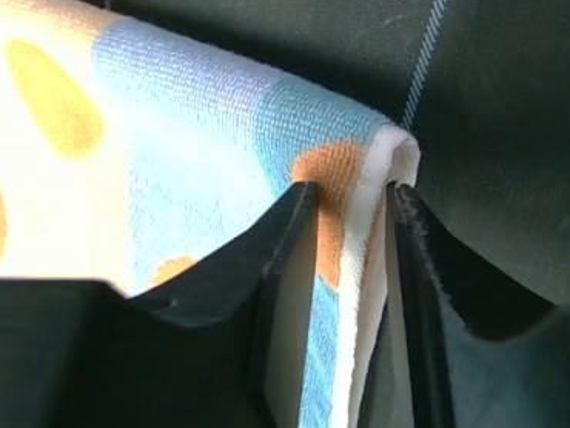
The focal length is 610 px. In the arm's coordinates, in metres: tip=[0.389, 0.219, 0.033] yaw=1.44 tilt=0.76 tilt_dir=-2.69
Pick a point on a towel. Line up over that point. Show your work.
Towel: at (60, 137)
Going straight down, the gripper lands at: (348, 198)
Error right in the picture ≈ -0.117 m
Error up in the picture ≈ -0.003 m
Picture right, in the arm's axes = (cos(yaw), sin(yaw)) = (cos(1.44), sin(1.44)) = (0.130, 0.991)
Picture up, in the arm's axes = (-sin(yaw), cos(yaw)) = (-0.991, 0.130)
Move = error right × picture right + error up × picture up = -0.117 × (0.130, 0.991) + (-0.003) × (-0.991, 0.130) = (-0.012, -0.116) m
Goal = tip + move = (0.389, 0.219) + (-0.012, -0.116) = (0.377, 0.103) m
Length of the move = √((-0.012)² + (-0.116)²) = 0.117 m
Already lined up (within 0.02 m)? 0.117 ≥ 0.02, so no
